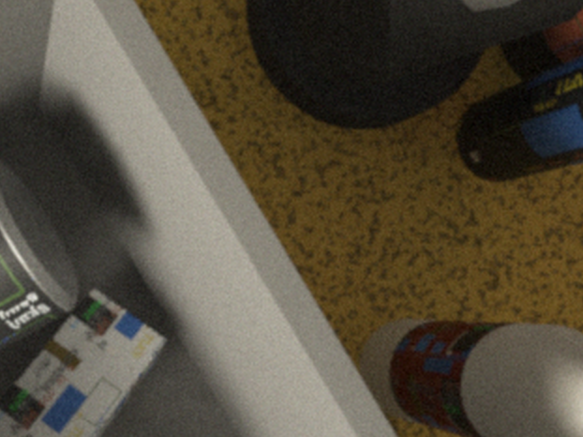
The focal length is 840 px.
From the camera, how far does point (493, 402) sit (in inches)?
15.48

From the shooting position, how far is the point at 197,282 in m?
0.366

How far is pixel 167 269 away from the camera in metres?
0.407

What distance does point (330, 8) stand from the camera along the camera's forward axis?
17.43 inches

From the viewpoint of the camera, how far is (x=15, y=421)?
390 mm

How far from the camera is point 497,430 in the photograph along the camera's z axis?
39.7cm

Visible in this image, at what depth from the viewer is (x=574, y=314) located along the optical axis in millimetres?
574

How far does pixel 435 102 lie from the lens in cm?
52.0

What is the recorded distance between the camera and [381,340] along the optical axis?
51.2cm
